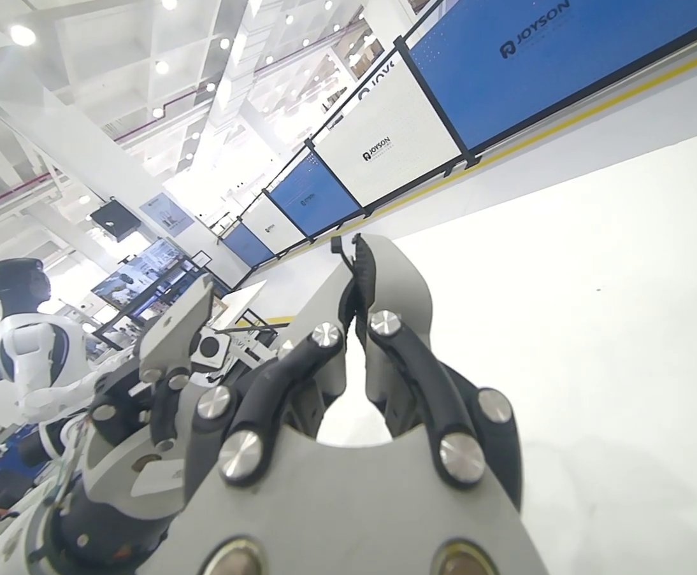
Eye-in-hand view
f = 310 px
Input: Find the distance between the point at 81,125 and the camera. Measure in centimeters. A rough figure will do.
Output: 388 cm
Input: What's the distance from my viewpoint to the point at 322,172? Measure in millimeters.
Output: 3176 mm
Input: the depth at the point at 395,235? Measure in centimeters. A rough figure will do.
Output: 235 cm
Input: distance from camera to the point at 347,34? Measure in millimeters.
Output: 5319 mm
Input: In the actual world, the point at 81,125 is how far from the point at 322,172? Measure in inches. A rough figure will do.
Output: 141 in
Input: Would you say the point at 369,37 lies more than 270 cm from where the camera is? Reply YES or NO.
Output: YES
